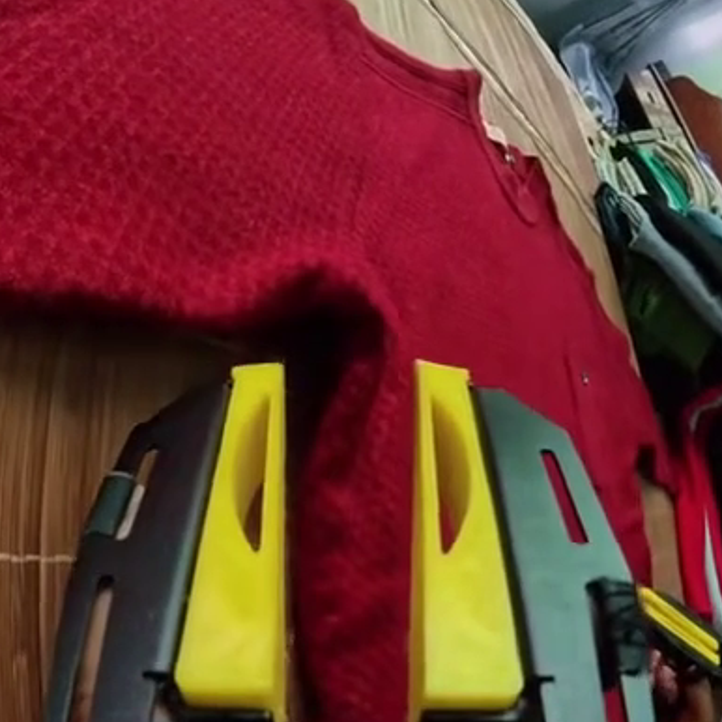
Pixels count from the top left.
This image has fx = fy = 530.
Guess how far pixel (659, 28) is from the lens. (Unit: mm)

Approximately 1780 mm.

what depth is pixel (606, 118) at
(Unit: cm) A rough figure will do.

Close to 167 cm.

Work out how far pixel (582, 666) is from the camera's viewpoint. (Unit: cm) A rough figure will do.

Roughly 6 cm from the viewpoint.

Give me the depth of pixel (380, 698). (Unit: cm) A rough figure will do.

Somewhere near 17 cm.

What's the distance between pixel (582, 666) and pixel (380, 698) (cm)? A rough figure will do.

Around 13 cm.

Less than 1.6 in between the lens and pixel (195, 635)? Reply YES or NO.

NO.

